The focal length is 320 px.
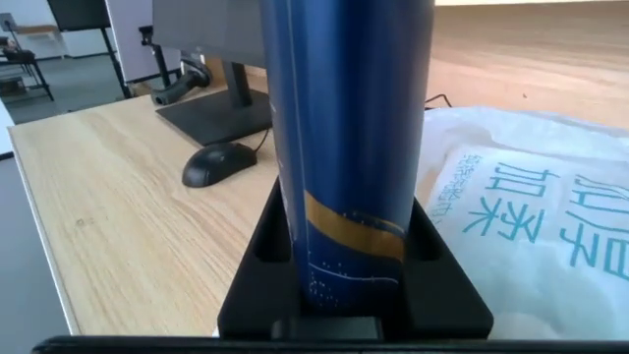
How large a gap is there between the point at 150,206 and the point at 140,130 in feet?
0.85

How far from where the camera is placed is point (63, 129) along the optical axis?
1.849 feet

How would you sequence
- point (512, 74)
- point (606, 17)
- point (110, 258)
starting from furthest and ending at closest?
1. point (512, 74)
2. point (606, 17)
3. point (110, 258)

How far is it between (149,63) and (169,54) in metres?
0.07

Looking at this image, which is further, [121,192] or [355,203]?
[121,192]

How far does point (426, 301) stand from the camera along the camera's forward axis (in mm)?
69

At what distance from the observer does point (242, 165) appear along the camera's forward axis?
15.12 inches

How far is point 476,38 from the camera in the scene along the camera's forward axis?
1.375ft

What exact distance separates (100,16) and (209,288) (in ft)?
9.86

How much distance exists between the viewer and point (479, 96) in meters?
0.45

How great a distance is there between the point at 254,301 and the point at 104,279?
0.24 metres

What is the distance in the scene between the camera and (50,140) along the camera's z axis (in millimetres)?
522

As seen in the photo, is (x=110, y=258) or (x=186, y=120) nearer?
(x=110, y=258)

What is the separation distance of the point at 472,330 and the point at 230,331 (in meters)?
0.05

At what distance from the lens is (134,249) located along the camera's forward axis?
27.6cm

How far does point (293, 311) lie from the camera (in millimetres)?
67

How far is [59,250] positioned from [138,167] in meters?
0.15

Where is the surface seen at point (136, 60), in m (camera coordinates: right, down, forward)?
(-0.562, -0.367, 1.001)

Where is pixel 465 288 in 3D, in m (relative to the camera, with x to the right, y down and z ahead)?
(0.034, 0.025, 0.072)

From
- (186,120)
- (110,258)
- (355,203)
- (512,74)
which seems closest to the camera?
(355,203)

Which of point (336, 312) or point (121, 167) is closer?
point (336, 312)

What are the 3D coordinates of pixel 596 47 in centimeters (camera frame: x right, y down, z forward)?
(30.3, -14.0, 34.5)

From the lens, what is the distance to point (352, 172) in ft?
0.19
